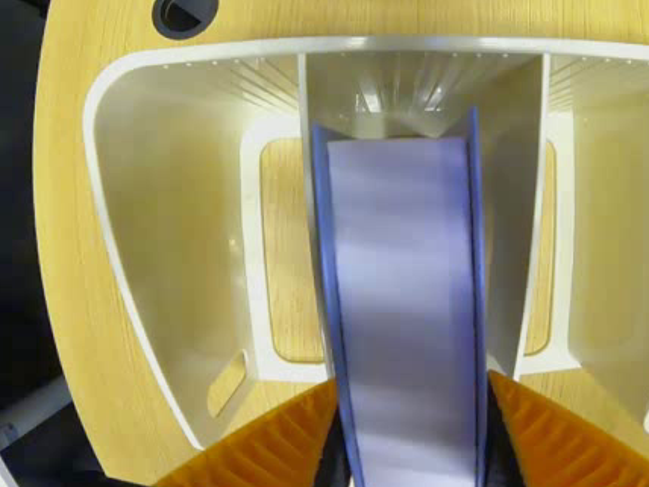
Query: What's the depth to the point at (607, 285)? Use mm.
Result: 259 mm.
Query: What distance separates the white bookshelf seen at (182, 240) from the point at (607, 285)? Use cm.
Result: 24.6 cm.
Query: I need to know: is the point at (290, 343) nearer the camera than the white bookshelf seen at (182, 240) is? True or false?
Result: False.
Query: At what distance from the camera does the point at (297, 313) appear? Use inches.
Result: 13.8 in.
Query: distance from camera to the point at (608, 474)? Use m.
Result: 0.083 m.
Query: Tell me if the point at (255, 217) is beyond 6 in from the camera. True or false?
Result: True.
